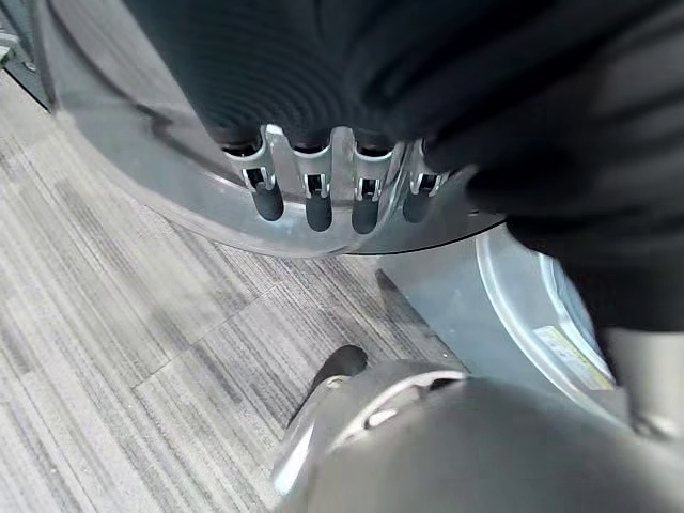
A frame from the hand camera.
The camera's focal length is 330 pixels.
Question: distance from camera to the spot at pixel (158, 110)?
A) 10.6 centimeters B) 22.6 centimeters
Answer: B)

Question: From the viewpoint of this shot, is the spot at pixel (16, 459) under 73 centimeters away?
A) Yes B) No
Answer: A)

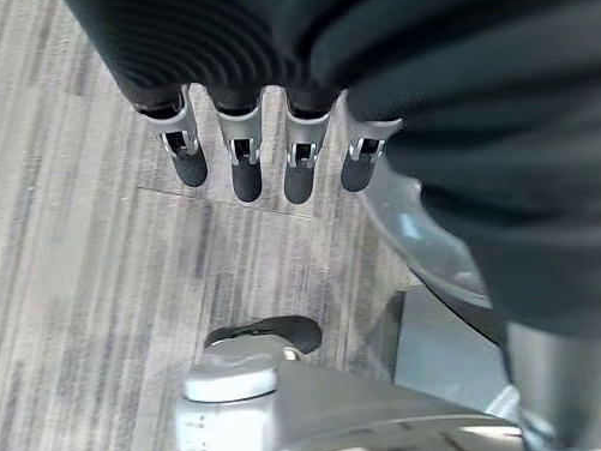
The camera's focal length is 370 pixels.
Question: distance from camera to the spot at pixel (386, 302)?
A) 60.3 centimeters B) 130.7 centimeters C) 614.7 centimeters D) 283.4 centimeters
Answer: A)

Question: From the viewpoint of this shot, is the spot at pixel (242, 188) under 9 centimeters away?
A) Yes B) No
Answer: B)

